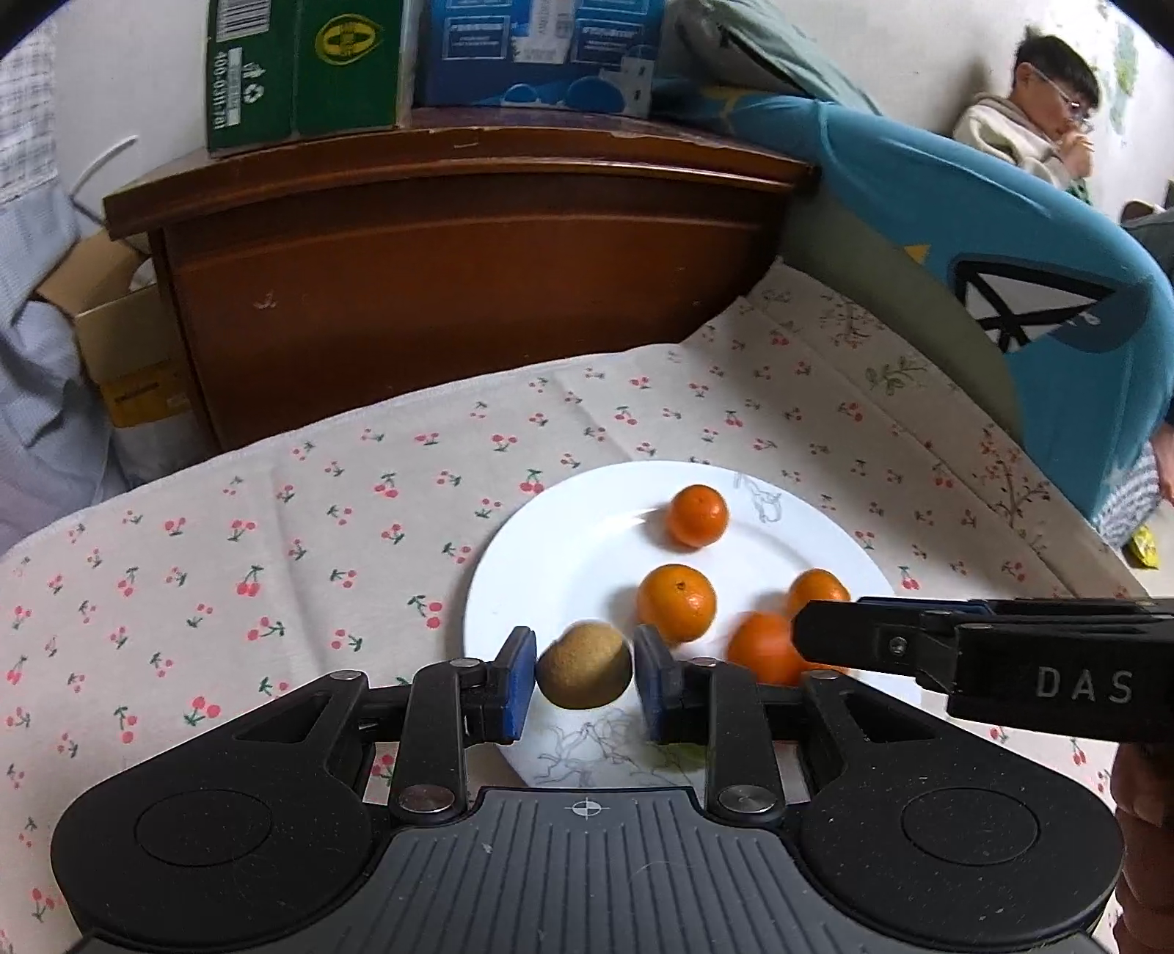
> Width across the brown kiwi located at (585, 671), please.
1.0 in
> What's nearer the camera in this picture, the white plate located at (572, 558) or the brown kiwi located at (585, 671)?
The brown kiwi
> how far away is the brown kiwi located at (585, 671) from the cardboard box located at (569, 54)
21.6 in
